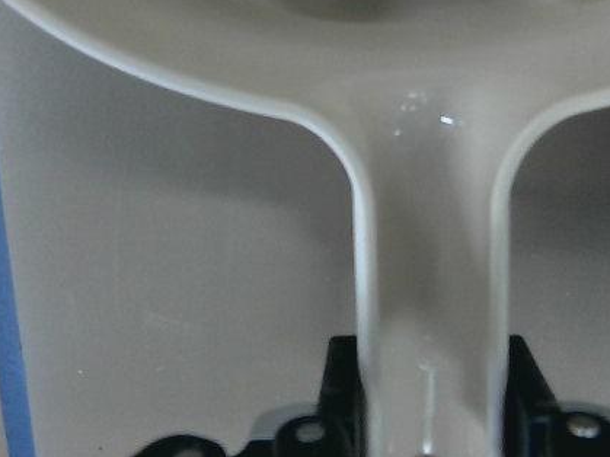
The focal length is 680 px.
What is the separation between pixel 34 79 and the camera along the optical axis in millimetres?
200

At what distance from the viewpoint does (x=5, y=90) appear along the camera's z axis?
0.665 feet

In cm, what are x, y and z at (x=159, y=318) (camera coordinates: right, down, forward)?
(-4.7, 2.9, 22.7)

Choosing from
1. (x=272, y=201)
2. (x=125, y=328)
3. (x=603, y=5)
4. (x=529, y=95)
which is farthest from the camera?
(x=125, y=328)

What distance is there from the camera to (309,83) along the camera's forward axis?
14.4cm

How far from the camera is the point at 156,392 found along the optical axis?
0.24 m

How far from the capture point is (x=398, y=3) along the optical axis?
173mm

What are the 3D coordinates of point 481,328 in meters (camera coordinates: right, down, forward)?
(0.037, 0.021, 0.141)

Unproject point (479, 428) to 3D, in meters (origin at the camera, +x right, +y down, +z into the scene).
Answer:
(0.037, 0.042, 0.143)

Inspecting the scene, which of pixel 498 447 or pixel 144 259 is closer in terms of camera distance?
pixel 498 447

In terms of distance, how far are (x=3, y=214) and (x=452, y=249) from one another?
0.474 ft

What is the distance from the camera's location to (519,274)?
205 millimetres

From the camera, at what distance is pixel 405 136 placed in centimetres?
14.5

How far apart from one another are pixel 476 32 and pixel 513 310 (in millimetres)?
89

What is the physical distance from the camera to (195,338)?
0.751ft

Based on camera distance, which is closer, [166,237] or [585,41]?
[585,41]

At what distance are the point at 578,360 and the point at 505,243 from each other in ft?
0.33

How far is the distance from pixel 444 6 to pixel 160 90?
0.08 meters

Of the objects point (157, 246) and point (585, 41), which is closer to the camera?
point (585, 41)

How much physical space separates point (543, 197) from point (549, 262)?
2.2cm

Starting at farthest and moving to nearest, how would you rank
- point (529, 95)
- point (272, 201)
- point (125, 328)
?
1. point (125, 328)
2. point (272, 201)
3. point (529, 95)

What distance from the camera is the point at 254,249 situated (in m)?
0.21

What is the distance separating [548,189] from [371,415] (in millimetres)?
93
